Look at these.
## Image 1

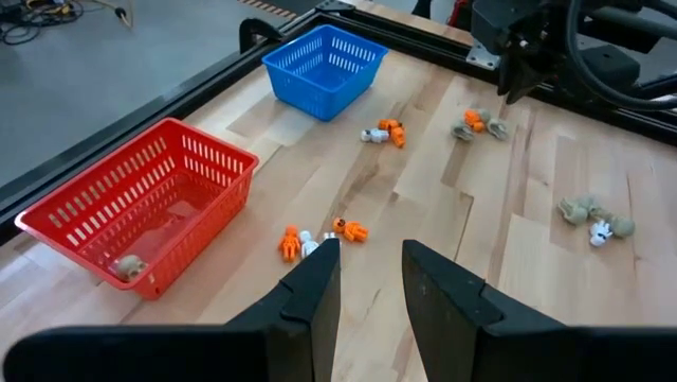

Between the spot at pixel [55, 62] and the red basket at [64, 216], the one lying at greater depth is the spot at pixel [55, 62].
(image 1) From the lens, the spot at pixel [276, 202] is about 0.358 m away.
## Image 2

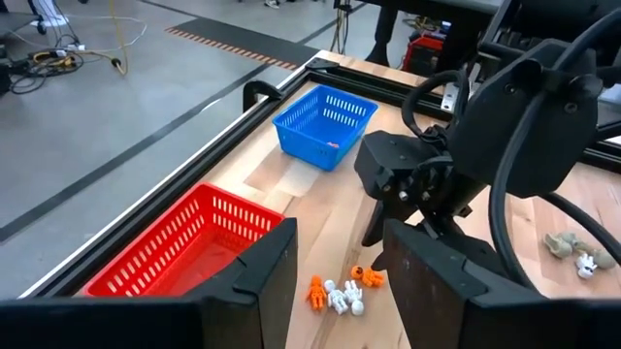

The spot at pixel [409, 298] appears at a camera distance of 0.083 m.
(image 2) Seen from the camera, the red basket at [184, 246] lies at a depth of 0.347 m.
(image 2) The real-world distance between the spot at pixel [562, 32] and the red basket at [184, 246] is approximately 0.377 m.
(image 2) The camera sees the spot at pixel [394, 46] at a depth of 2.935 m.
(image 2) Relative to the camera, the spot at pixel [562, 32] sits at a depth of 0.200 m.
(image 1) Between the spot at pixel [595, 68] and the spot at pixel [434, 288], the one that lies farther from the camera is the spot at pixel [595, 68].
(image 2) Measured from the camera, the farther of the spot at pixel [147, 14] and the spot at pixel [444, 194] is the spot at pixel [147, 14].
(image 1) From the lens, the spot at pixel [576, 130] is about 0.514 m away.
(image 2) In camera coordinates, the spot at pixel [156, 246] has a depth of 0.311 m.
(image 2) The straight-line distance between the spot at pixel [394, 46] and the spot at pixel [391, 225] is 3.184 m.
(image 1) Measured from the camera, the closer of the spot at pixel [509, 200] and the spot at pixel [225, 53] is the spot at pixel [509, 200].
